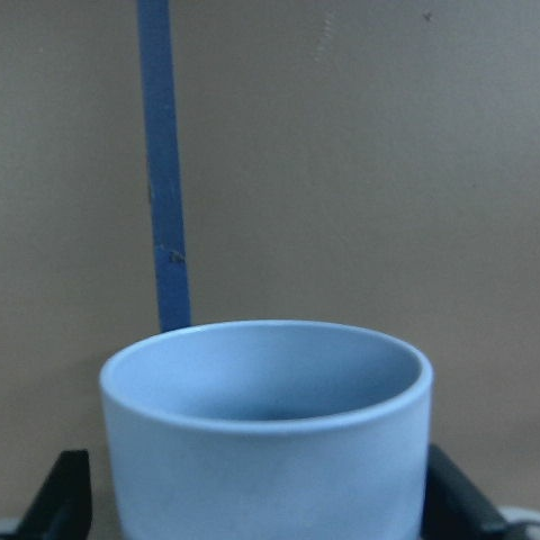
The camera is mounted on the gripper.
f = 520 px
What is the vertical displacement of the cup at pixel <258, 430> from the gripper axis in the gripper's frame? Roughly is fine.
up: 3 centimetres
